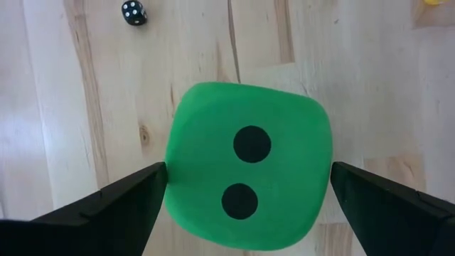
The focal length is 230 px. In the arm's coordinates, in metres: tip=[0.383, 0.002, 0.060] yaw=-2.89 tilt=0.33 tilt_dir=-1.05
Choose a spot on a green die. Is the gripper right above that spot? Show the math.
Green die: pixel (249, 153)
Going straight down, the gripper lands at: (250, 170)
Gap right in the image ≈ -0.001 m
Gap up in the image ≈ 0.008 m
Image right, in the arm's axes = (cos(yaw), sin(yaw)) = (cos(-2.89), sin(-2.89)) = (-0.969, -0.249)
Image up, in the arm's axes = (-sin(yaw), cos(yaw)) = (0.249, -0.969)
Move = gap right × image right + gap up × image up = -0.001 × (-0.969, -0.249) + 0.008 × (0.249, -0.969) = (0.003, -0.008) m
Target = tip + move = (0.383, 0.002) + (0.003, -0.008) = (0.386, -0.006) m
Distance to move = √(0.003² + (-0.008)²) = 0.009 m
Lined up (within 0.02 m)? 0.009 < 0.02, so yes
